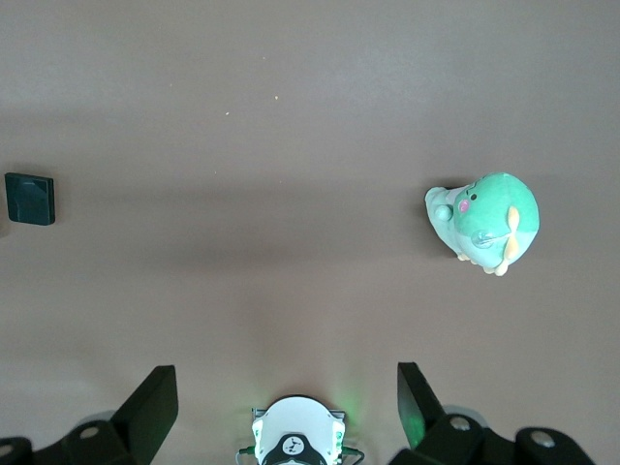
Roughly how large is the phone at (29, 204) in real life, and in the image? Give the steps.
Actual span ≈ 8.5 cm
Edges: (29, 174), (29, 223)
Apparent span = 223 - 174 = 49 px
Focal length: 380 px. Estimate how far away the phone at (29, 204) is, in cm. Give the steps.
Depth = focal length · actual span / apparent span = 380 · 8.5 / 49 = 65.9 cm
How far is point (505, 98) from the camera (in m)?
0.577
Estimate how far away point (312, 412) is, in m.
0.726
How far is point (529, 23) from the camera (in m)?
0.547
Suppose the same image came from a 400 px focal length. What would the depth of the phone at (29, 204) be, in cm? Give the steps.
Depth = focal length · actual span / apparent span = 400 · 8.5 / 49 = 69.4 cm
